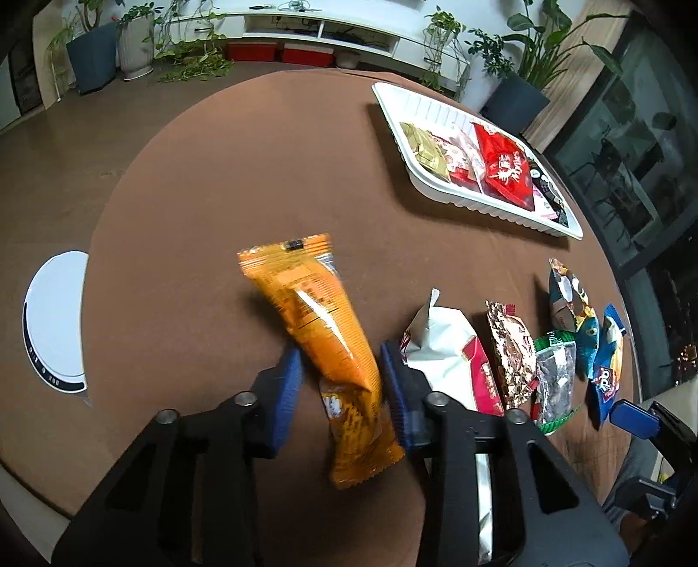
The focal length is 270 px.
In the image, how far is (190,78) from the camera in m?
1.165

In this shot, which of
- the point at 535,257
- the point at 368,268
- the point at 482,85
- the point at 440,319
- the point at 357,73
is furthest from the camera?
the point at 482,85

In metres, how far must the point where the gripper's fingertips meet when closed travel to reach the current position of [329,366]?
0.016

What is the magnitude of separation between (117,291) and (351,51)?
216.2 cm

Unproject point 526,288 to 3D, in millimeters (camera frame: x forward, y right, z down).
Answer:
(213, 175, 6)

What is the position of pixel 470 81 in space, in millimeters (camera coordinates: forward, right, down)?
(1592, 1063, -1662)

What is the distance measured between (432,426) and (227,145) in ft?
0.830

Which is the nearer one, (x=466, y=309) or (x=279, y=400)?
(x=279, y=400)

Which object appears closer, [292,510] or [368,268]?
[292,510]

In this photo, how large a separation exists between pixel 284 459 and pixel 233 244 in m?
0.131

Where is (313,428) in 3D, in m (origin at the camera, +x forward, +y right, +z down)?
(0.124, -0.015, 0.075)

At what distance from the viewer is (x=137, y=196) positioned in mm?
162

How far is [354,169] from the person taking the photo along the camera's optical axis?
0.226m

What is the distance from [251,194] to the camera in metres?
0.186

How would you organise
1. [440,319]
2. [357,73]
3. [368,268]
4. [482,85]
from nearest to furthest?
1. [440,319]
2. [368,268]
3. [357,73]
4. [482,85]

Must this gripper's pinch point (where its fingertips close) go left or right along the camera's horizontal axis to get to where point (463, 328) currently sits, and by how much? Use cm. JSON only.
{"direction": "right", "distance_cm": 6.6}

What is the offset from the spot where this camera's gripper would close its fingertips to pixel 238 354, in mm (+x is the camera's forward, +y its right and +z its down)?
(2, -54, 4)

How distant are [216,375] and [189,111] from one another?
0.942 feet

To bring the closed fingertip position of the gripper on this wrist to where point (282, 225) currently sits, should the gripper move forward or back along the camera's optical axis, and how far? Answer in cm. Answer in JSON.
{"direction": "forward", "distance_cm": 4.8}

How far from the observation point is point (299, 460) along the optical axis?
0.375 ft

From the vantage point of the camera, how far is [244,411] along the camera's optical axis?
0.072 metres

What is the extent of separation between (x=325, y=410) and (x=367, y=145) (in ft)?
0.803

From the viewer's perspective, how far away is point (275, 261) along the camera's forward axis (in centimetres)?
12.3

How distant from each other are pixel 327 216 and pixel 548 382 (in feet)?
0.705

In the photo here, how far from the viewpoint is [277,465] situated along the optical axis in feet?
0.362

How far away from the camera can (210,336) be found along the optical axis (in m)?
0.133

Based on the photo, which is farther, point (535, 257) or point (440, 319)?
point (535, 257)
